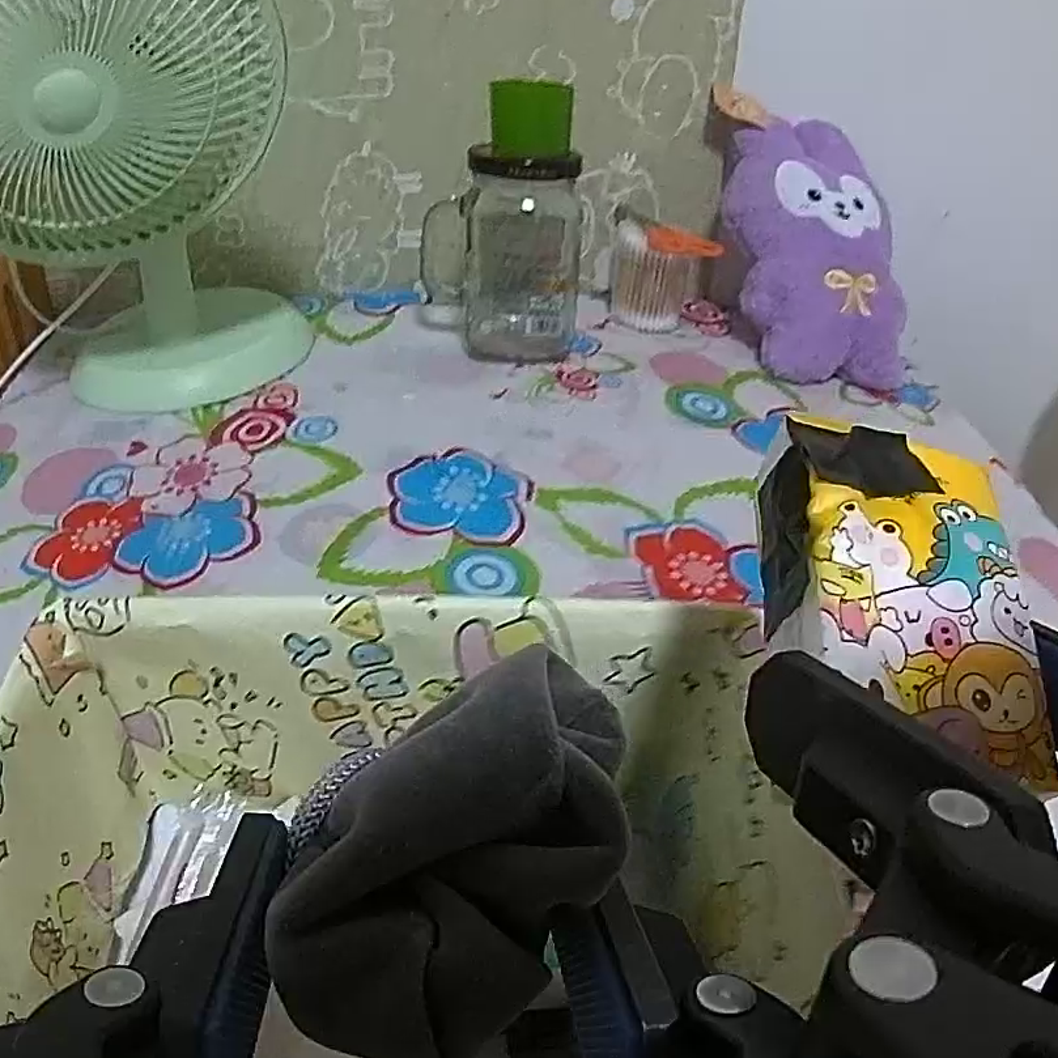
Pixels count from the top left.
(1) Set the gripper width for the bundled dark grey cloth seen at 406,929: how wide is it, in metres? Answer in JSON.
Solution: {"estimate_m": 0.030}
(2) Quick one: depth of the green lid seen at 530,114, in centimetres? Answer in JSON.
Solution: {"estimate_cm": 40.5}
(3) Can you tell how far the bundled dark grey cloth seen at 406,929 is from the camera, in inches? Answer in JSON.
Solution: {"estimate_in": 3.3}
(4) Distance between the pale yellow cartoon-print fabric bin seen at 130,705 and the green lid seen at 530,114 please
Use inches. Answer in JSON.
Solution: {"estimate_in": 15.9}
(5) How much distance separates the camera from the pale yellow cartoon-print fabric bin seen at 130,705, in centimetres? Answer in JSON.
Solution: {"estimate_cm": 22.6}
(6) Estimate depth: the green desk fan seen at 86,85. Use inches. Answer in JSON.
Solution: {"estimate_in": 11.7}
